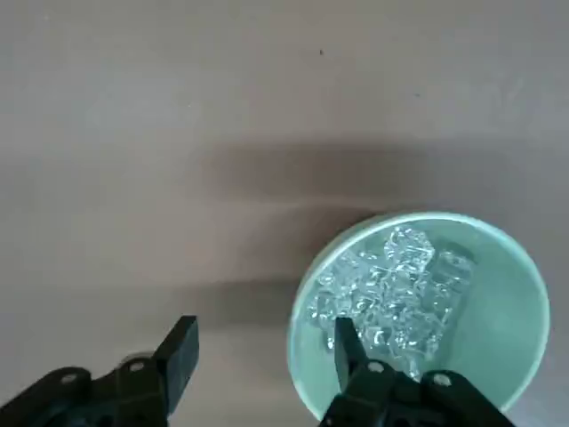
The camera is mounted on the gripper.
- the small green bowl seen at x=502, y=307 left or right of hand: right
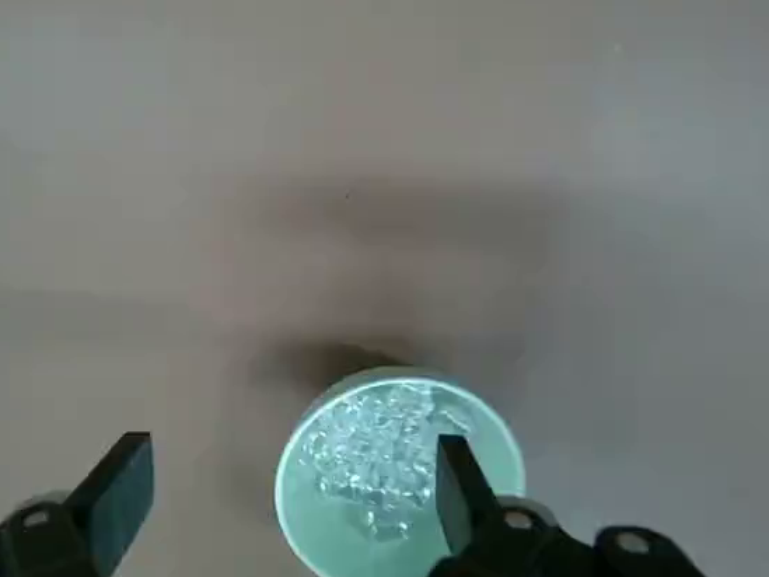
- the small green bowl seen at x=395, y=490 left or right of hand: right
